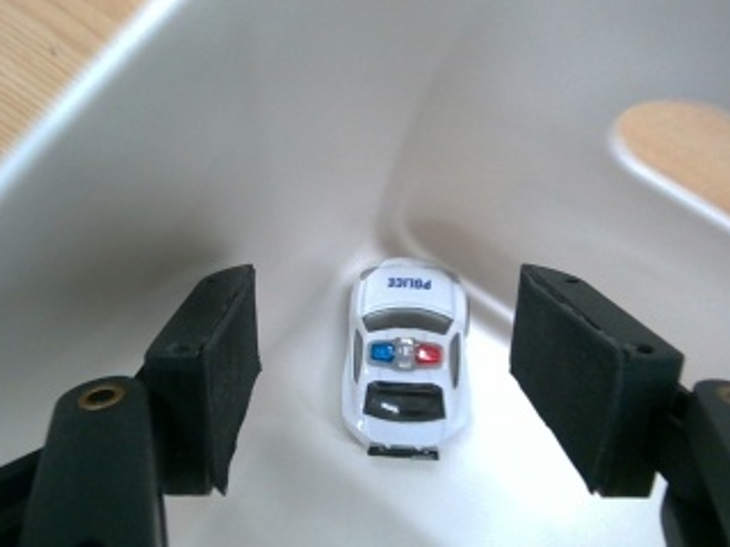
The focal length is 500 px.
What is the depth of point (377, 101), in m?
0.104
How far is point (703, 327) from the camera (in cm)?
12.7
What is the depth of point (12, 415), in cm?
6.4
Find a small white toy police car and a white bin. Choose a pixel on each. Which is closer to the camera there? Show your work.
Small white toy police car: pixel (402, 386), depth ≈ 14.7 cm
White bin: pixel (299, 137), depth ≈ 9.1 cm
Comparison: 9.1 < 14.7
Closer: white bin
